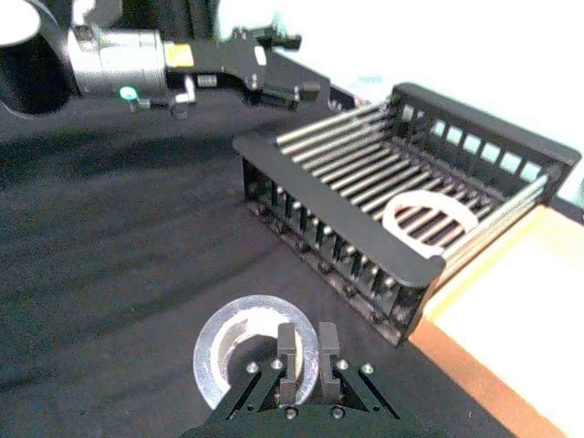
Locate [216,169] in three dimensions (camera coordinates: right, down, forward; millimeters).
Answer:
(-95, -67, 440)

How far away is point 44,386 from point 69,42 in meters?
0.27

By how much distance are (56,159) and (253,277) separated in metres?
0.32

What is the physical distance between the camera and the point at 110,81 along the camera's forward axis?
31.6 centimetres

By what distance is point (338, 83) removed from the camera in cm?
57.5

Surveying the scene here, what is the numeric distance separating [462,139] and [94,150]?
0.46m

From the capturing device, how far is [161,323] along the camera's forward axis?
28.4 cm

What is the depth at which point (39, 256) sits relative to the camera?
331mm

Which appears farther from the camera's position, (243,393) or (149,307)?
(149,307)

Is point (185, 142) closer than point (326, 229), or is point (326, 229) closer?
point (326, 229)

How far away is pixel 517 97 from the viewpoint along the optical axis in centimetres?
43.9

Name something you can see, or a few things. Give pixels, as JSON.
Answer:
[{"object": "ring", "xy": [256, 349]}]

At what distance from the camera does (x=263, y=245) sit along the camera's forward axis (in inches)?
13.75

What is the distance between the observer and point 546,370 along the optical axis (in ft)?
0.86

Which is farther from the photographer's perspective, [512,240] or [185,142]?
[185,142]

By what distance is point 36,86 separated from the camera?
0.963ft

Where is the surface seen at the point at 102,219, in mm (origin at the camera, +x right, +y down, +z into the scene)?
(-198, -5, 370)

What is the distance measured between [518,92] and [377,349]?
0.37 metres
